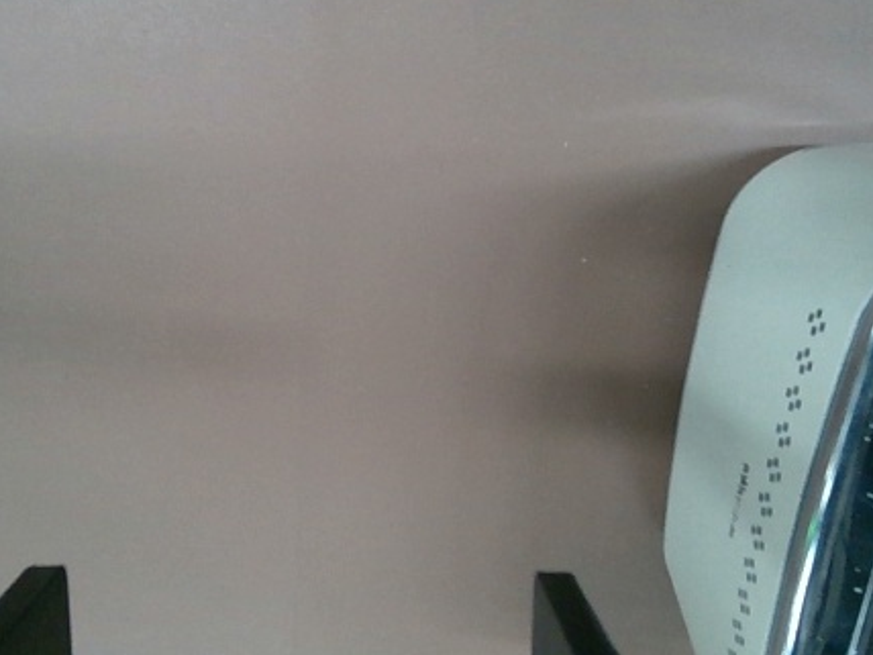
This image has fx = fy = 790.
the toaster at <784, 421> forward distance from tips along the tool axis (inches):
3.8
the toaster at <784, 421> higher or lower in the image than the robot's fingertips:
higher
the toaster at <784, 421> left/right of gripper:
right
